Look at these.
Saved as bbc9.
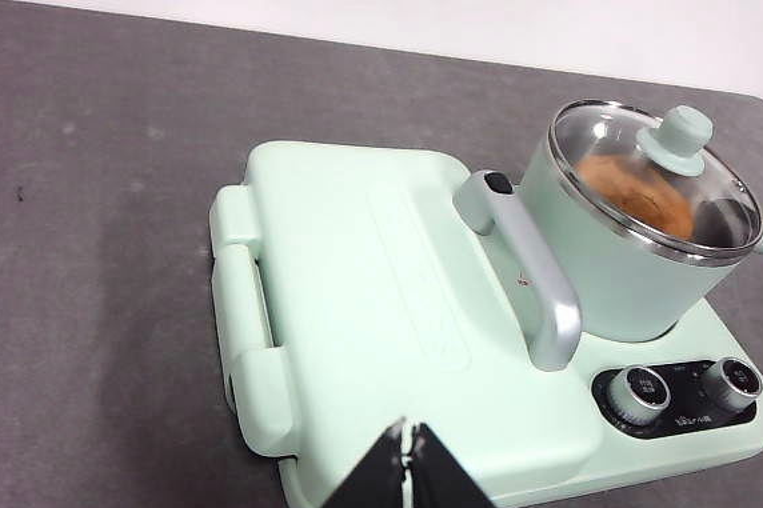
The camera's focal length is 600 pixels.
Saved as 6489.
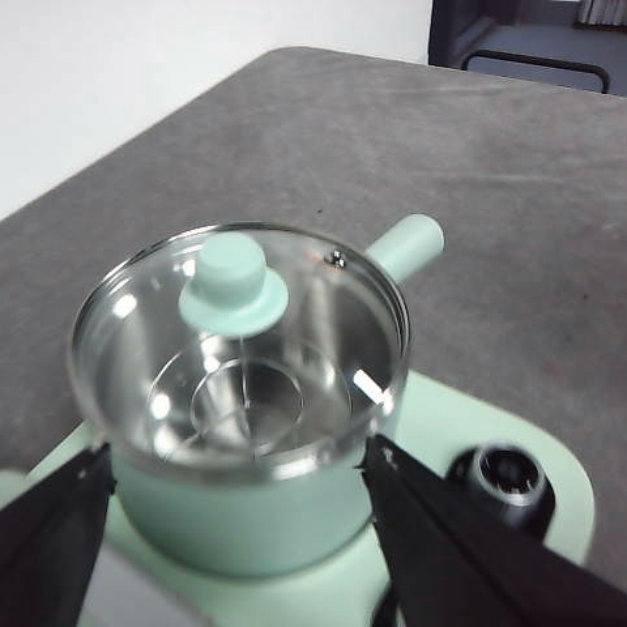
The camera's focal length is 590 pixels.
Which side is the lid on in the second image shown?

left

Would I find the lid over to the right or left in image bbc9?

right

